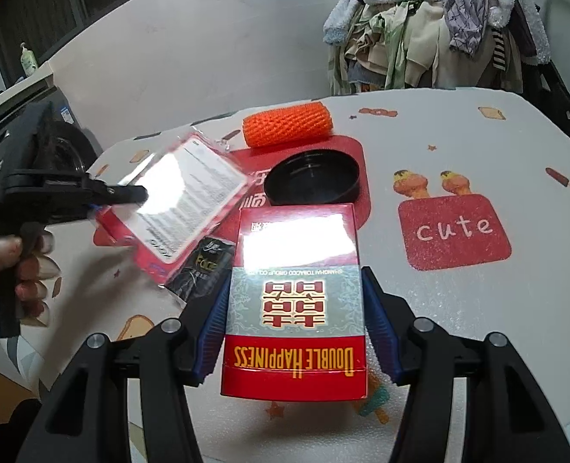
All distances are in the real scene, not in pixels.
Q: What is the distance between the spot at pixel (x=92, y=150) and the spot at pixel (x=239, y=11), measured point to point?
A: 93.9 centimetres
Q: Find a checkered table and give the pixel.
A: No checkered table in view, so I can't say.
Q: Point to a red box.
A: (x=295, y=299)
Q: distance from camera to the dark sachet?
A: 20.4 centimetres
